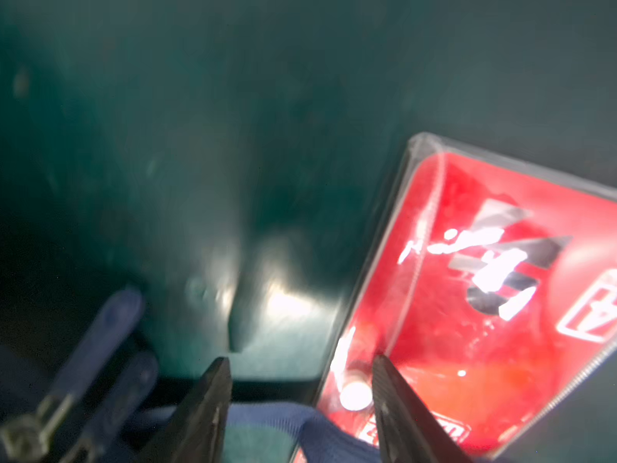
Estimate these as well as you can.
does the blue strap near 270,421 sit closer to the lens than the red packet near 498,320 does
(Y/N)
N
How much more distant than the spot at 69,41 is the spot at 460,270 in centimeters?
2.6 cm
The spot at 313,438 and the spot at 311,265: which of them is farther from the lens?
the spot at 313,438
